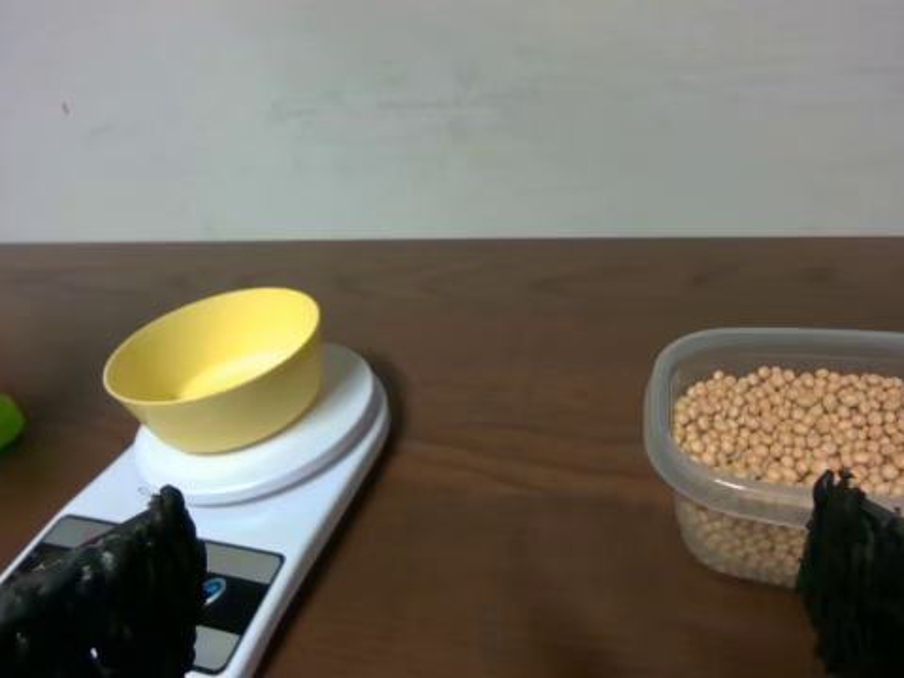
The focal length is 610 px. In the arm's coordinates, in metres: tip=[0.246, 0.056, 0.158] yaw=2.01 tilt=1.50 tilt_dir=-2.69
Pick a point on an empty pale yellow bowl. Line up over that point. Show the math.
Empty pale yellow bowl: pixel (217, 368)
Spot straight below the gripper: below the image
Offset right in the image ≈ -0.189 m
Offset up in the image ≈ 0.259 m
Image right, in the arm's axes = (cos(yaw), sin(yaw)) = (cos(2.01), sin(2.01)) = (-0.425, 0.905)
Image up, in the arm's axes = (-sin(yaw), cos(yaw)) = (-0.905, -0.425)
Move = offset right · image right + offset up · image up = -0.189 · (-0.425, 0.905) + 0.259 · (-0.905, -0.425) = (-0.154, -0.281) m
New position = tip + move = (0.246, 0.056) + (-0.154, -0.281) = (0.092, -0.225) m
Distance to move = √((-0.154)² + (-0.281)²) = 0.320 m
Lined up already (within 0.02 m)? 0.320 ≥ 0.02, so no
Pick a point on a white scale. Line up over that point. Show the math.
White scale: pixel (338, 443)
Spot straight below the gripper: below the image
Offset right in the image ≈ -0.099 m
Offset up in the image ≈ 0.190 m
Image right, in the arm's axes = (cos(yaw), sin(yaw)) = (cos(2.01), sin(2.01)) = (-0.425, 0.905)
Image up, in the arm's axes = (-sin(yaw), cos(yaw)) = (-0.905, -0.425)
Move = offset right · image right + offset up · image up = -0.099 · (-0.425, 0.905) + 0.190 · (-0.905, -0.425) = (-0.130, -0.170) m
New position = tip + move = (0.246, 0.056) + (-0.130, -0.170) = (0.116, -0.114) m
Distance to move = √((-0.130)² + (-0.170)²) = 0.214 m
Lined up already (within 0.02 m)? 0.214 ≥ 0.02, so no
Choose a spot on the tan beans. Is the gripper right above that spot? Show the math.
Tan beans: pixel (837, 424)
Spot straight below the gripper: below the image
Offset right in the image ≈ 0.139 m
Offset up in the image ≈ 0.150 m
Image right, in the arm's axes = (cos(yaw), sin(yaw)) = (cos(2.01), sin(2.01)) = (-0.425, 0.905)
Image up, in the arm's axes = (-sin(yaw), cos(yaw)) = (-0.905, -0.425)
Move = offset right · image right + offset up · image up = 0.139 · (-0.425, 0.905) + 0.150 · (-0.905, -0.425) = (-0.195, 0.062) m
New position = tip + move = (0.246, 0.056) + (-0.195, 0.062) = (0.051, 0.118) m
Distance to move = √((-0.195)² + 0.062²) = 0.205 m
Lined up (within 0.02 m)? 0.205 ≥ 0.02, so no
